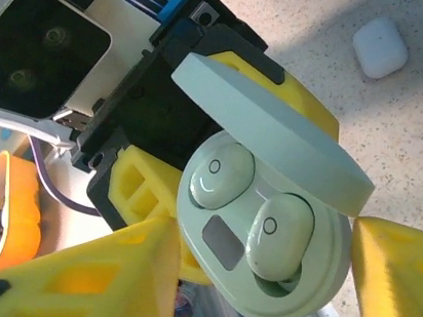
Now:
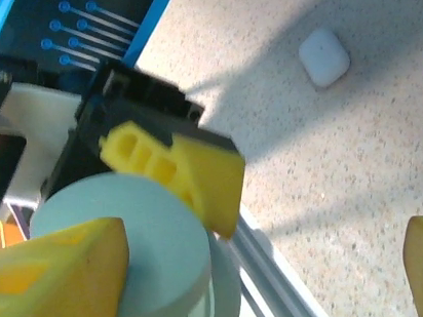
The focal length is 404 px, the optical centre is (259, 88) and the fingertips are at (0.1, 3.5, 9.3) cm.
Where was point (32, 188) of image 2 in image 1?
[85, 103]
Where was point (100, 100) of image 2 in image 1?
[193, 24]
